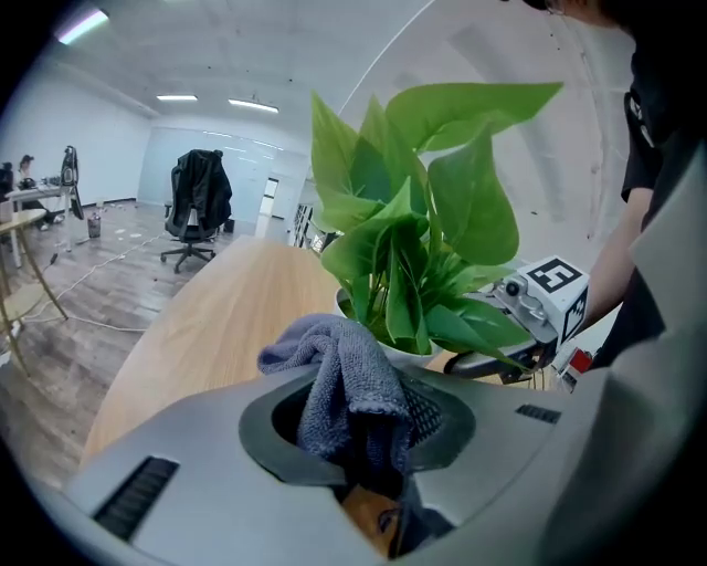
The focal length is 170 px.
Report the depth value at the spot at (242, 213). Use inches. 157.3 in
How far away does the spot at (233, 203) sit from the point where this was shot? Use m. 3.761 m
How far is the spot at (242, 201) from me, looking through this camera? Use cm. 387.1 cm
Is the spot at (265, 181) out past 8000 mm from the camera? no
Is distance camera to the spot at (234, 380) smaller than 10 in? yes
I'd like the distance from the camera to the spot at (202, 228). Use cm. 124.7 cm
